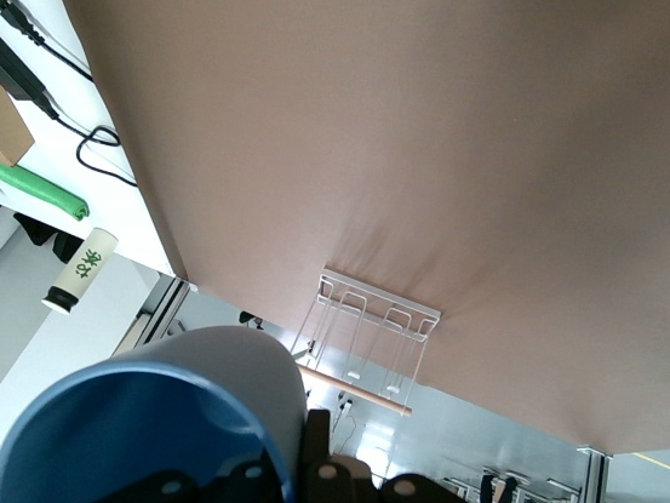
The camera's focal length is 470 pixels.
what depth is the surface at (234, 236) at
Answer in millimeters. 889 millimeters
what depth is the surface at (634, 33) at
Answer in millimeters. 344 millimeters
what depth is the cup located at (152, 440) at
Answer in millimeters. 174 millimeters
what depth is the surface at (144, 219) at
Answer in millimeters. 979 millimeters
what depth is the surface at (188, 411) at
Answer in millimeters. 189 millimeters
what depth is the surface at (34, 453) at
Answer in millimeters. 132 millimeters
